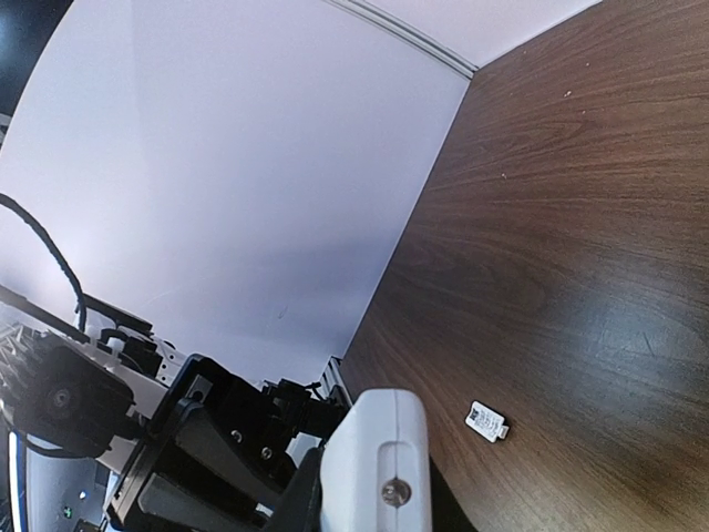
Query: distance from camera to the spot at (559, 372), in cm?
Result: I'd say 26.3 cm.
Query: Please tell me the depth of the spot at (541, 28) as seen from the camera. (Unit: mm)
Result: 544 mm.
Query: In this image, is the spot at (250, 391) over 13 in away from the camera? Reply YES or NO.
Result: NO
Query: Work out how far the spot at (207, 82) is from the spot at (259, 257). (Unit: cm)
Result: Roughly 38.6 cm in a straight line.
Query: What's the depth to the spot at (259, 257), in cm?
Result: 74.5 cm, roughly.
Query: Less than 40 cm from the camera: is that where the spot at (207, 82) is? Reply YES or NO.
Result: NO
